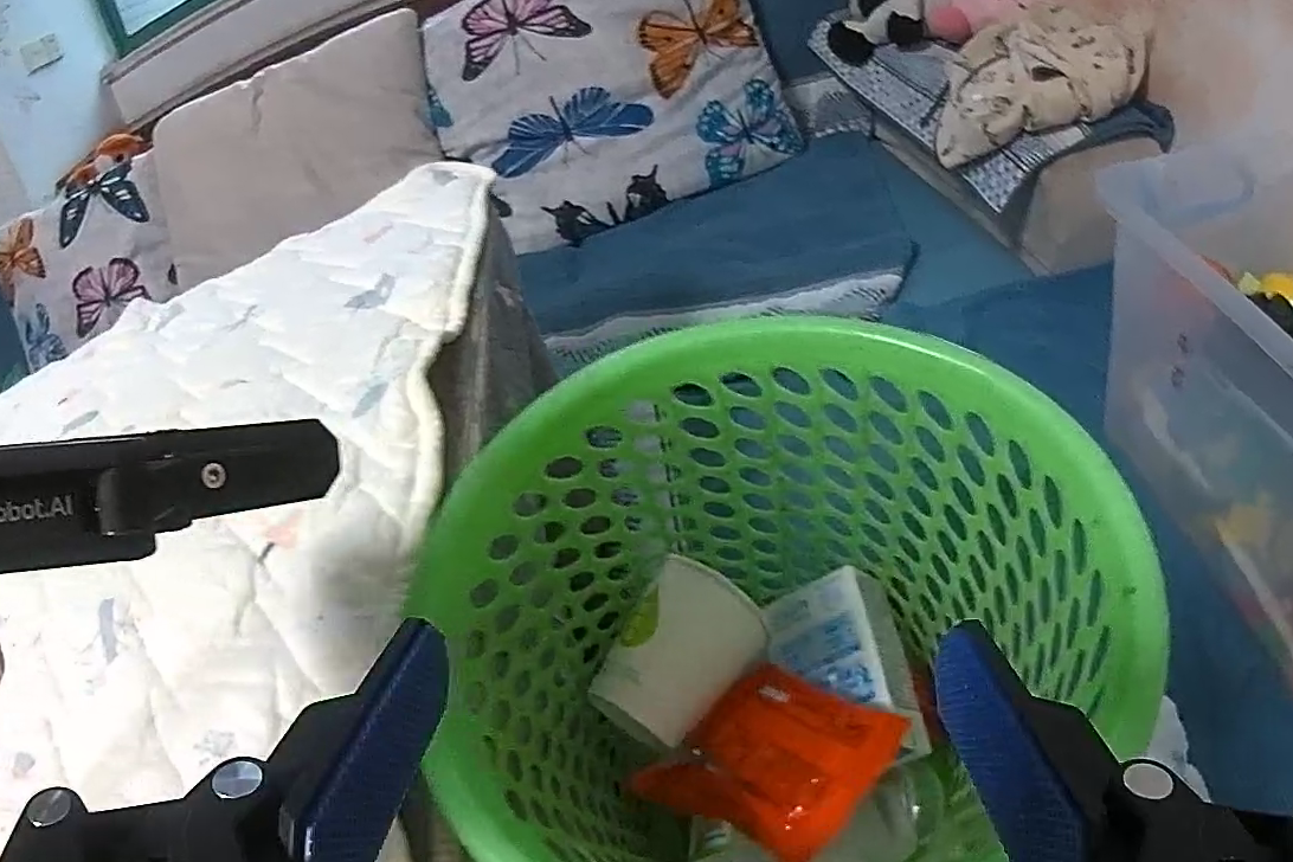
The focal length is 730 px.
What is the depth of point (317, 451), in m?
0.154
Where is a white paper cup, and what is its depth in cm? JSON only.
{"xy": [695, 635], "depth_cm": 34.9}
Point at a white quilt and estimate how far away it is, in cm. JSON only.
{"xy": [175, 662], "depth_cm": 25.8}
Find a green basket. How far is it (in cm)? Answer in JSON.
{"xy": [774, 454], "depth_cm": 36.3}
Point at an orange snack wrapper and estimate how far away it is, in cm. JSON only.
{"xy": [780, 758], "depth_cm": 30.9}
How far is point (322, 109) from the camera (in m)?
1.014
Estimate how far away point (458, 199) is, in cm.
53.5
